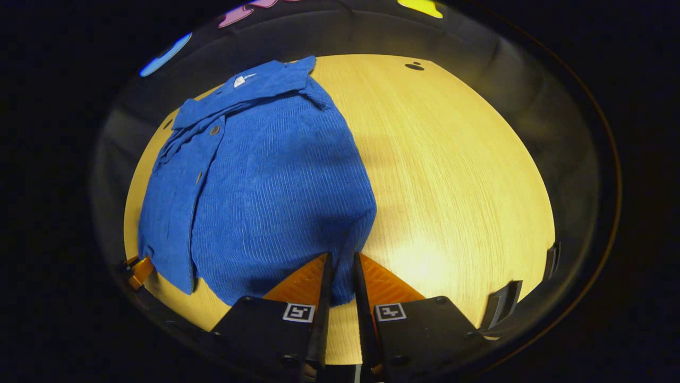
What's the as-the-crow-flies distance from the table at x=451, y=175 to the garment at x=276, y=181?
Options: 20.3 cm | 9.7 cm
20.3 cm
Work out whether the point at x=442, y=168 or the point at x=425, y=110 is the more distant one.
Options: the point at x=425, y=110 | the point at x=442, y=168
the point at x=425, y=110
How far is the point at x=340, y=176 away from the point at x=446, y=281?
Options: 8.4 cm | 16.9 cm
16.9 cm
So which is further, the point at x=446, y=281 or the table at x=451, y=175?
Options: the point at x=446, y=281 | the table at x=451, y=175
the table at x=451, y=175
From where this photo was taken, how far away is the garment at x=276, y=181?
Options: 38.5 cm | 11.1 cm | 16.8 cm | 25.5 cm
16.8 cm
